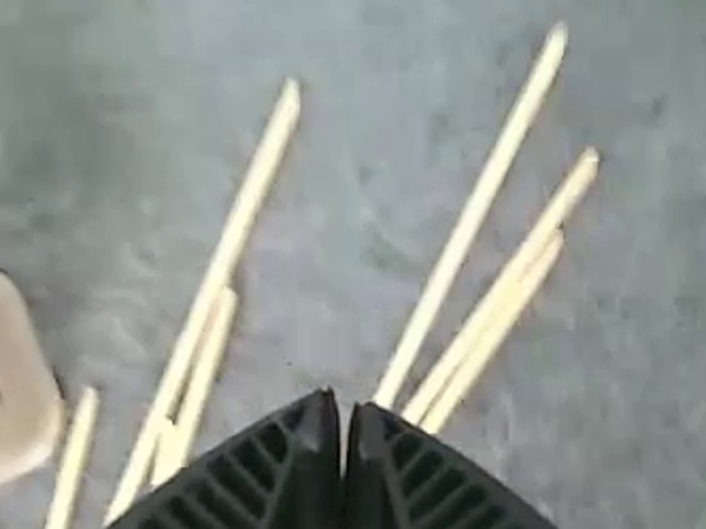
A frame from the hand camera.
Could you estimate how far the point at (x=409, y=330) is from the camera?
It's 0.307 metres away.

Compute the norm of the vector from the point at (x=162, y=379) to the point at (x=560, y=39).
Around 0.169 metres, point to point.

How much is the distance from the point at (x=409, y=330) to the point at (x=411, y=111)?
Straight line: 0.071 metres.

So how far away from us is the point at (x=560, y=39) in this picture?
Depth: 0.304 metres.

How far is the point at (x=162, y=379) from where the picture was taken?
That's 0.320 metres.

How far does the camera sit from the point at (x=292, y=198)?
Close to 0.317 metres.

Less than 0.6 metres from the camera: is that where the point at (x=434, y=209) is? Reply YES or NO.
YES

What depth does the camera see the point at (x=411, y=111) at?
0.311 metres from the camera.

